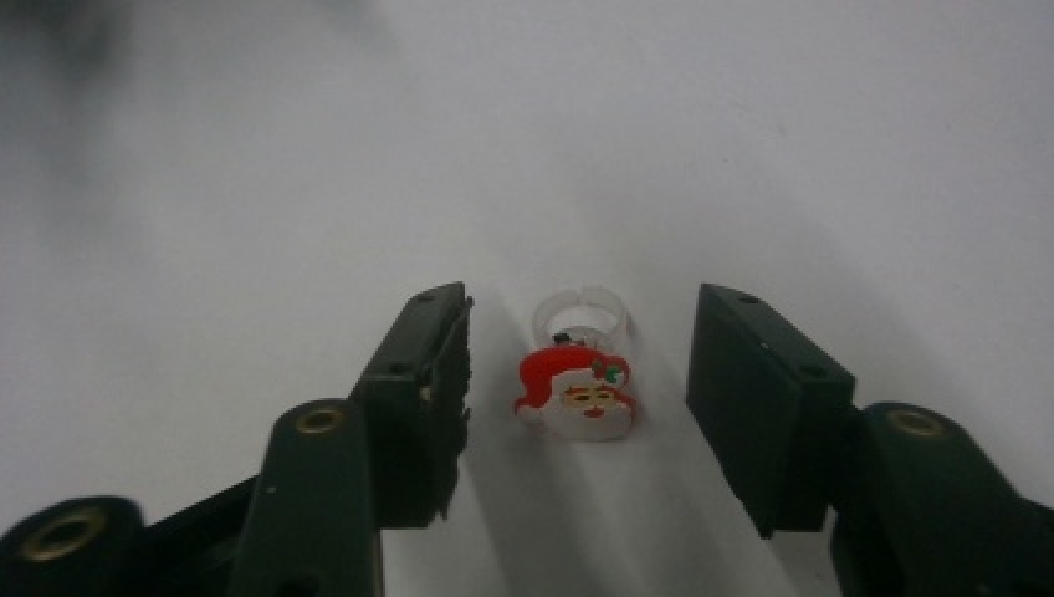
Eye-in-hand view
(1) How wide is the Santa charm, for grasping purposes?
Solution: 1.9 cm
(2) How far does the camera sit from the Santa charm?
Solution: 9.9 cm
